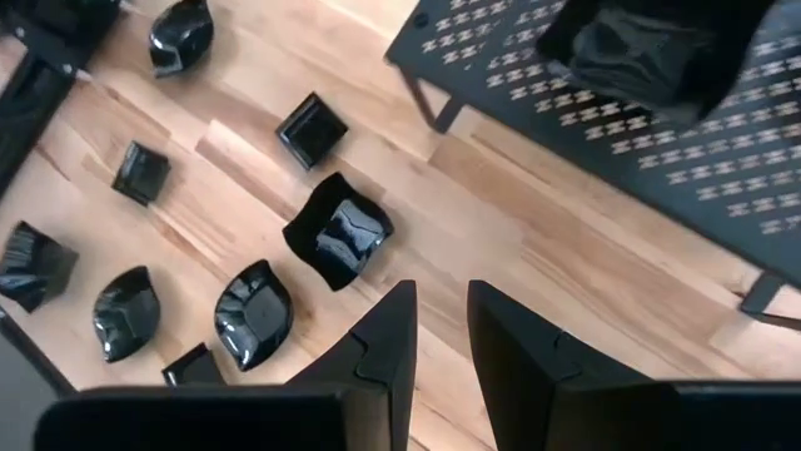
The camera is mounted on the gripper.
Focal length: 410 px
Compared to 5 cm, is the black glossy mini plate at x=313, y=129 wider?
a: Yes
b: No
a: Yes
From the camera, how far is the black glossy mini plate at x=313, y=129?
a: 42.7 cm
b: 68.3 cm
a: 42.7 cm
